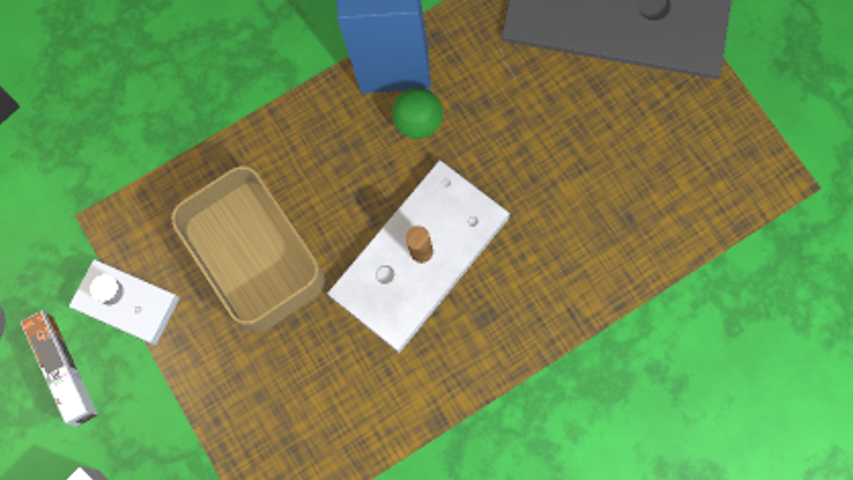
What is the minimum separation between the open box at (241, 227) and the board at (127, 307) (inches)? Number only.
1.2
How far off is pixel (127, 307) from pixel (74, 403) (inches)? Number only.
3.3
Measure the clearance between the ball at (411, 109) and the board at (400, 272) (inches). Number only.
0.9
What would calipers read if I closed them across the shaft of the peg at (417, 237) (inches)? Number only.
0.7
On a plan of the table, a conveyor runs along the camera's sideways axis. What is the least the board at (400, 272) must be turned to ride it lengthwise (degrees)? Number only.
51
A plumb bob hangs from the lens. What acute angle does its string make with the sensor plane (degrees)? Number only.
76
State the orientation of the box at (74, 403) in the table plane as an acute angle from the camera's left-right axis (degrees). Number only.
62
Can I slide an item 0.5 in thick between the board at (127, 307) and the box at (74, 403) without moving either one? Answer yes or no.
Yes.
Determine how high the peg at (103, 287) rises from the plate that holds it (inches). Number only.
0.7
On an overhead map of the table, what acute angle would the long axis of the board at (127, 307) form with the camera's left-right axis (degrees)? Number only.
24
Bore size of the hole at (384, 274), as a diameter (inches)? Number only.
0.6
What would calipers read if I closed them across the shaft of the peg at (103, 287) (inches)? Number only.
0.8
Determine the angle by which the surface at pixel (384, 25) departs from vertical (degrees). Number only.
1
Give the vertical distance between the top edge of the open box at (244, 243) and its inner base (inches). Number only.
1.5
